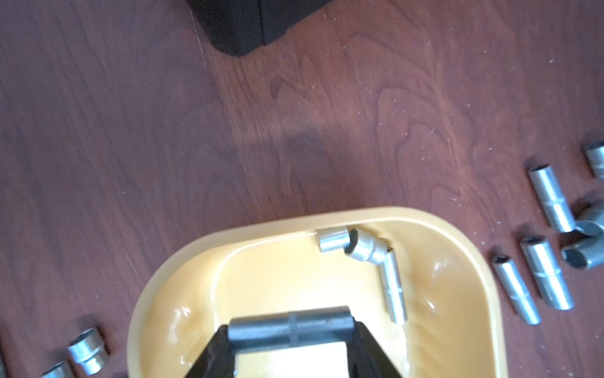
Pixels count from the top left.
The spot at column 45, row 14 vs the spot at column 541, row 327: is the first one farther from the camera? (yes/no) No.
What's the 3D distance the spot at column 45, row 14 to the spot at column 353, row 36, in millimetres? 212 mm.
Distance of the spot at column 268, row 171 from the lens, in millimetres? 169 mm.
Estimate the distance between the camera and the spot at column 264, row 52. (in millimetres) 168 mm.
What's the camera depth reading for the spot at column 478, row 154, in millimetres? 179 mm.
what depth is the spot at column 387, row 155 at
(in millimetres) 175 mm.
